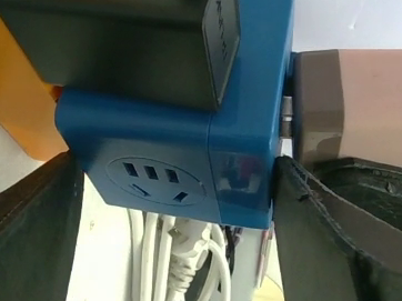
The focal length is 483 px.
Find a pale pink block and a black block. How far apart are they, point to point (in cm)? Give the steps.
Pale pink block: pixel (380, 108), depth ≈ 12.9 cm
Black block: pixel (113, 13), depth ≈ 9.8 cm
Difference in the image plane ≈ 6.9 cm
Depth difference = 12.9 - 9.8 = 3.1 cm
Straight-line distance = √(difference in the image plane² + depth difference²) = √(6.9² + 3.1²) = 7.6 cm
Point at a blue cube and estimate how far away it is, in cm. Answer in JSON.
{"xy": [169, 158], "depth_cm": 12.8}
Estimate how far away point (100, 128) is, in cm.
12.4
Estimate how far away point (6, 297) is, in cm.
8.8
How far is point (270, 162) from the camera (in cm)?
12.3
